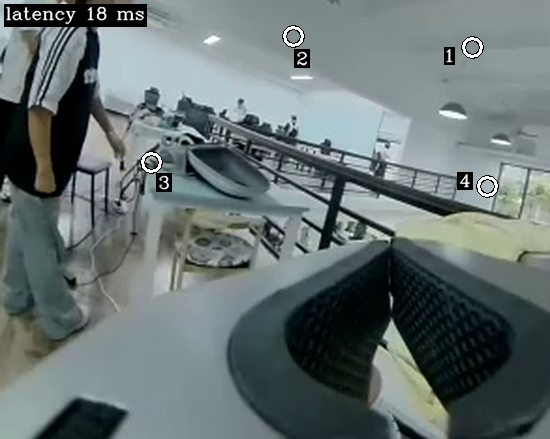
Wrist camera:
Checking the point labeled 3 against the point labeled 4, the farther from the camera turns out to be the point labeled 4.
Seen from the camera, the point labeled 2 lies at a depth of 3.70 m.
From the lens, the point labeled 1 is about 3.41 m away.
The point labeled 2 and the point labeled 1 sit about 3.23 m from each other.
